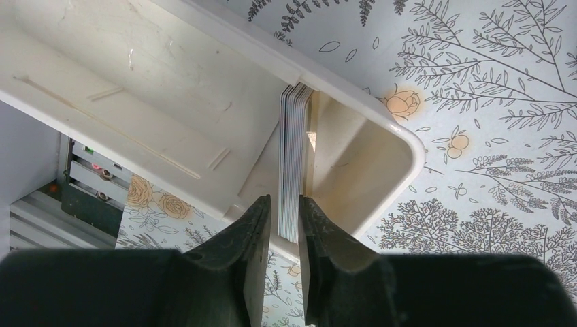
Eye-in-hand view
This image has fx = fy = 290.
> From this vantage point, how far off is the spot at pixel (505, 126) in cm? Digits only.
17.2
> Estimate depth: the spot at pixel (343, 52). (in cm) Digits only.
17.1
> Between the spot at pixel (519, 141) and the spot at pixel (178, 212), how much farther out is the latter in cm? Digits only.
8.0
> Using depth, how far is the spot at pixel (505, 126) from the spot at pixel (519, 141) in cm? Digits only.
1.4
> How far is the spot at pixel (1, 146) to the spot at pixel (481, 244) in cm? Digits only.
39.7
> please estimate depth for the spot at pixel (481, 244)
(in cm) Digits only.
21.1
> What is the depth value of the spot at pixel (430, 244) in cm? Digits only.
22.0
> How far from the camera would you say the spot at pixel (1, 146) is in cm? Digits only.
24.9
